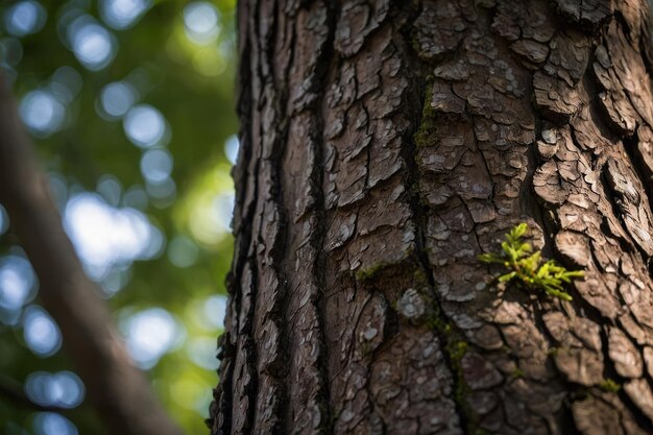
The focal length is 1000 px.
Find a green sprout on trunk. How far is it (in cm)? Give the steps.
Pixel: (530, 266)
Edge pixels: (483, 254), (571, 296)
Size in pixels = sqrt((571 - 483)**2 + (296 - 254)**2) = 98 px
Actual size ~ 7.0 cm
Depth = focal length * actual size / size in pixels = 1000 * 7.0 / 98 = 71.4 cm
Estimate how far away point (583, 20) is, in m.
0.846
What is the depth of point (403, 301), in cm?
72.9
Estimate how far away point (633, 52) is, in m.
0.888
